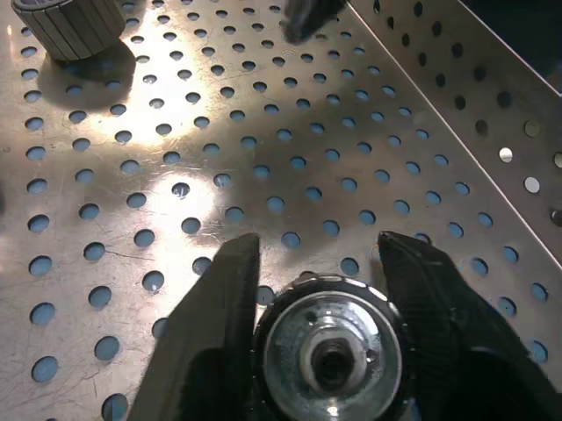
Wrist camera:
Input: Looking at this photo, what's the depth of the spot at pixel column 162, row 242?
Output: Depth: 0.118 metres.
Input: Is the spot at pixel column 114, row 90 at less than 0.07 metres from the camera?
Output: No.
